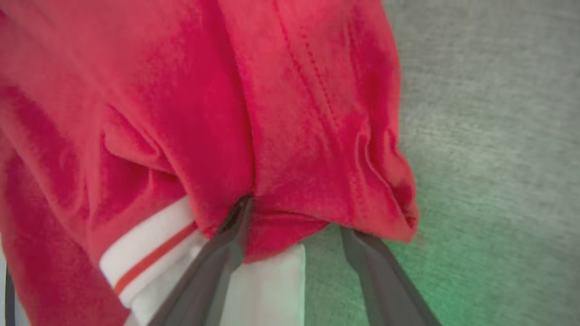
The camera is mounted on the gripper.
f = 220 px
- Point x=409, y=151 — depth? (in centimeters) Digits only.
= 7.6
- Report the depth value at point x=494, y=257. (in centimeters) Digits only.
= 7.2
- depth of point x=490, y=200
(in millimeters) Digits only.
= 70
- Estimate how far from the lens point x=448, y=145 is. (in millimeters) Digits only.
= 72
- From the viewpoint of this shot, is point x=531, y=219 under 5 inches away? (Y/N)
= Y
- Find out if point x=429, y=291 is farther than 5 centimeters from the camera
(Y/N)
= Y
